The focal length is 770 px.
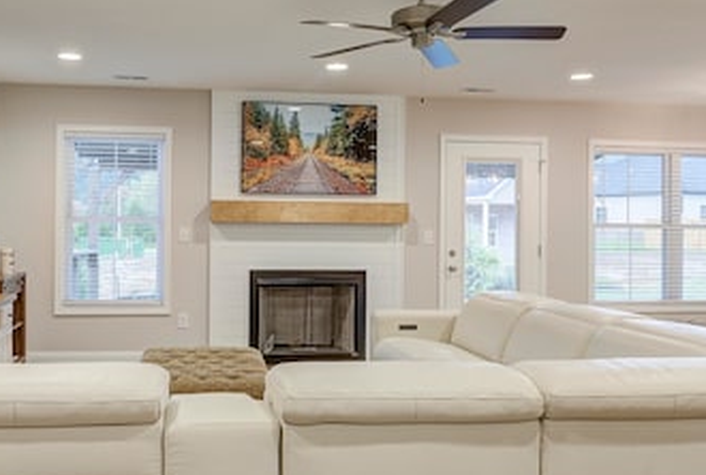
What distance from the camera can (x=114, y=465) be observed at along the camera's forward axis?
1827 mm

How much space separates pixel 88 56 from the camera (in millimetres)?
5132

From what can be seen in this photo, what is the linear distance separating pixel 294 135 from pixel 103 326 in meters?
2.25

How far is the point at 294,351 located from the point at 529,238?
92.3 inches

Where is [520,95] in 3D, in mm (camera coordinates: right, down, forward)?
(1427, -1217, 6659)

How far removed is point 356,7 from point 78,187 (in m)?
3.28

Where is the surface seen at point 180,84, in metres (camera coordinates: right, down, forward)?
(-1.39, -1.23, 6.11)

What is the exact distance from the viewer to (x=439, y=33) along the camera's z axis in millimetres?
3541

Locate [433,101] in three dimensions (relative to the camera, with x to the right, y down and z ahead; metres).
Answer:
(0.70, -1.19, 6.80)

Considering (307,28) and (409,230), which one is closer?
(307,28)

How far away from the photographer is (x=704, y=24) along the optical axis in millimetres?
4421

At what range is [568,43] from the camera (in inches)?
192

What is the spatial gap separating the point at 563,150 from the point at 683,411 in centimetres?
521

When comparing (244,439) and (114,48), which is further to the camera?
(114,48)

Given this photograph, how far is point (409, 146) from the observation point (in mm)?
6738

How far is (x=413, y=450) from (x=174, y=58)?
12.9 ft

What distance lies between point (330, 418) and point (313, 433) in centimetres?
6

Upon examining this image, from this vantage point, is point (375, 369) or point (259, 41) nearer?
point (375, 369)

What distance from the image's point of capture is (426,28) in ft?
11.6

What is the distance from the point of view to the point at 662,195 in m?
7.29

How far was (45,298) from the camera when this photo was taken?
618 cm

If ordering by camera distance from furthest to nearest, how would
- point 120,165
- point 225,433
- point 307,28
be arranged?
point 120,165
point 307,28
point 225,433

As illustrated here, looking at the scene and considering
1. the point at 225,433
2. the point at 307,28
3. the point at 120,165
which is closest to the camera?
the point at 225,433
